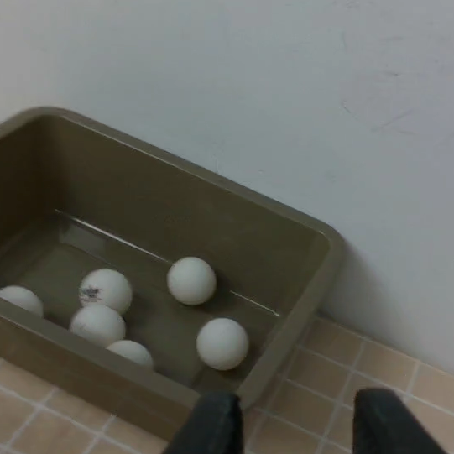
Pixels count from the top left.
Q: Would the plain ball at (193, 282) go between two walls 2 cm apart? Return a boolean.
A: false
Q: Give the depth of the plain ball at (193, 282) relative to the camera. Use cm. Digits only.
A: 62.5
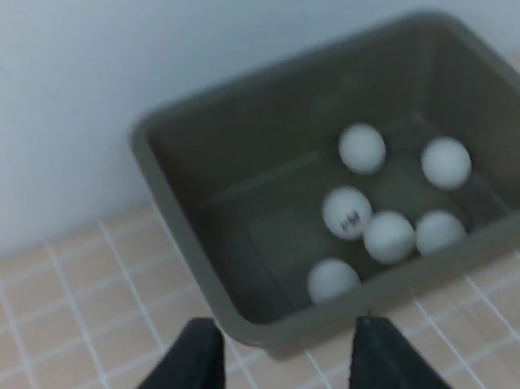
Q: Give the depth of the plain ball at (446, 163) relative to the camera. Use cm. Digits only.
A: 61.1
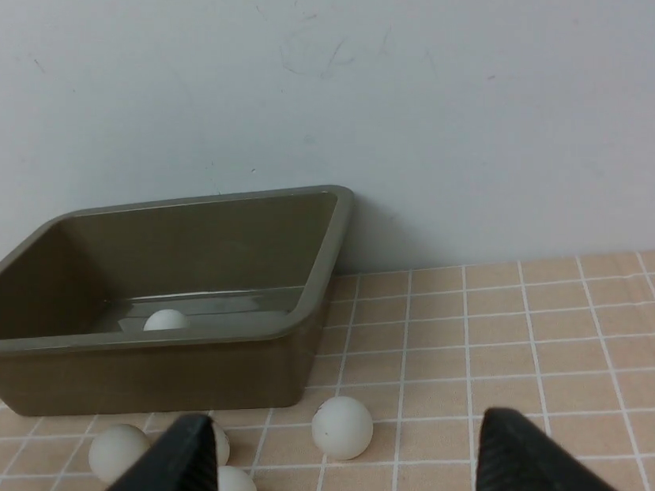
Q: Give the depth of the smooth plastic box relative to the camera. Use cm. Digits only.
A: 67.3
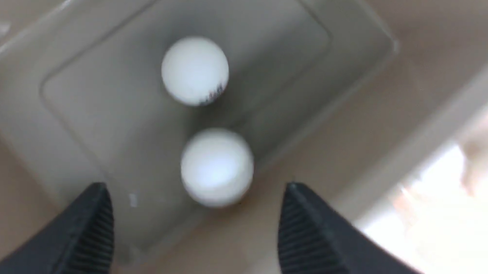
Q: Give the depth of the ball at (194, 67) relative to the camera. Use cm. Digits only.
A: 24.7
